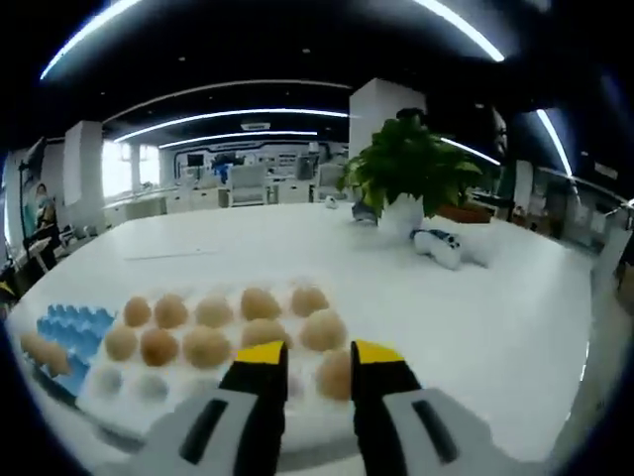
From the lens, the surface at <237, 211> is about 875 millimeters away.
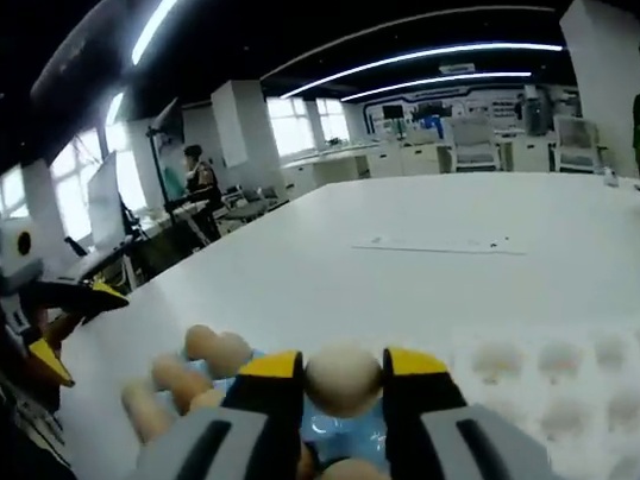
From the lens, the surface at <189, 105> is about 4008 millimeters away.
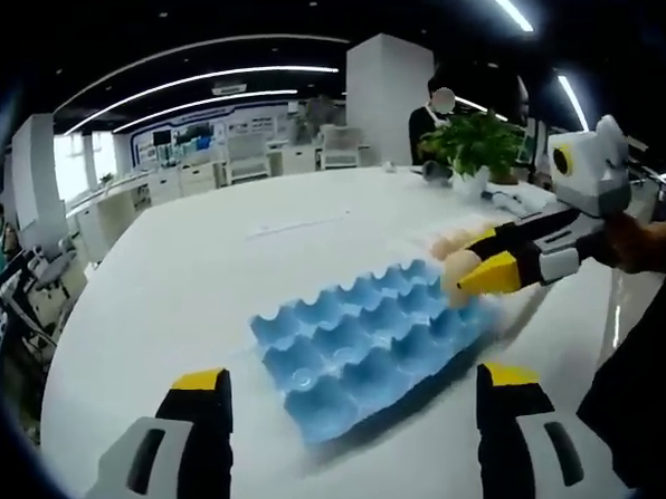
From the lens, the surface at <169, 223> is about 600 millimeters away.
